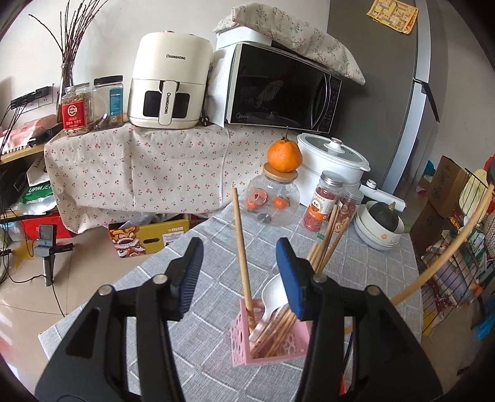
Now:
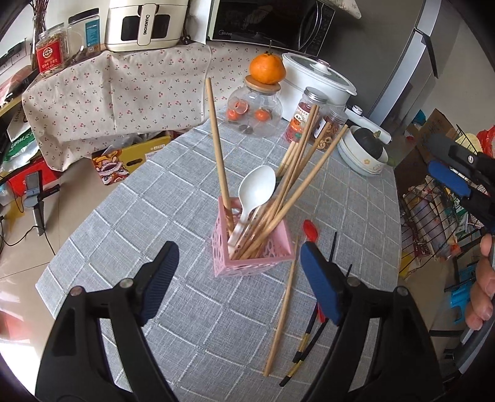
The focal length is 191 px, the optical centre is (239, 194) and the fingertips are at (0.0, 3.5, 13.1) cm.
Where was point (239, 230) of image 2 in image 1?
[260, 329]
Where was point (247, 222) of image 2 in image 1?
[269, 321]
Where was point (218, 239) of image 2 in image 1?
[238, 334]
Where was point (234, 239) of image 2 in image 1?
[254, 336]
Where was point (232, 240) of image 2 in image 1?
[253, 337]
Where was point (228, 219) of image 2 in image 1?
[249, 319]
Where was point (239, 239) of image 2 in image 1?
[260, 336]
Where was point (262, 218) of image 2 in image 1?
[284, 316]
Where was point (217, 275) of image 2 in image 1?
[235, 365]
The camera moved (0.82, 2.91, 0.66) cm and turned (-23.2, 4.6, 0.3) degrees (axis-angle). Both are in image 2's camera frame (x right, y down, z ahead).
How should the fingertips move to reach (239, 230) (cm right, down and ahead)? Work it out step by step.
In image 1: (260, 329)
Lens distortion: too large to triangulate
Depth ≈ 21.3 cm
Right of the camera = (x − centre x) × depth / focal length = (239 − 239) × 21.3 / 191 = 0.0 cm
Down from the camera = (y − centre y) × depth / focal length = (230 − 194) × 21.3 / 191 = 4.0 cm
From the fingertips = (right, down, depth) − fingertips = (0.0, 4.0, 21.3) − (0.0, 3.5, 13.1) = (0.0, 0.5, 8.2) cm
Between the fingers? no
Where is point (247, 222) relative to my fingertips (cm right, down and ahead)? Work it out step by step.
In image 1: (269, 321)
Lens distortion: too large to triangulate
Depth ≈ 21.8 cm
Right of the camera = (x − centre x) × depth / focal length = (247 − 239) × 21.8 / 191 = 0.9 cm
Down from the camera = (y − centre y) × depth / focal length = (222 − 194) × 21.8 / 191 = 3.2 cm
From the fingertips = (right, down, depth) − fingertips = (0.9, 3.2, 21.8) − (0.0, 3.5, 13.1) = (0.9, -0.3, 8.7) cm
Between the fingers? no
